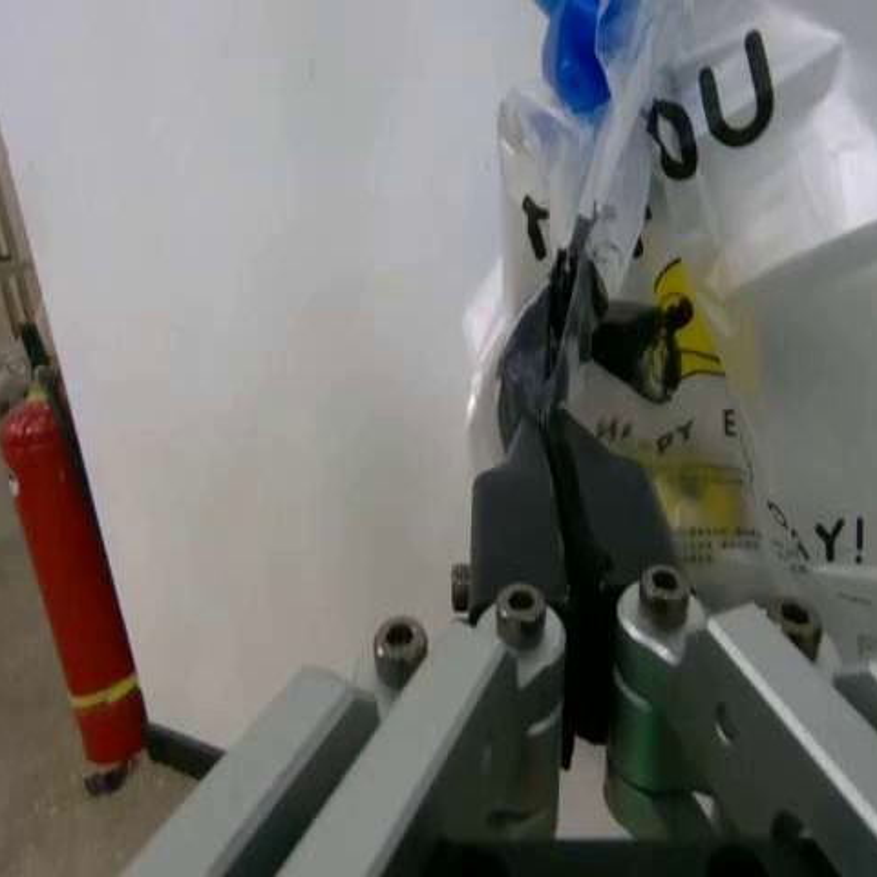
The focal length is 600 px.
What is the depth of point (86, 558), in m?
0.849
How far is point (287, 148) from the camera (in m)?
0.541
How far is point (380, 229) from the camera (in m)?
0.515
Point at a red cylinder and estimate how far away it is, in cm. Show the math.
Pixel: (72, 565)
Edge pixels: (41, 587), (108, 570)
Size in pixels = √((108 - 41)² + (587 - 570)²) = 69 px
Real size ≈ 10.0 cm
Depth = focal length × real size / size in pixels = 600 × 10.0 / 69 = 87.0 cm
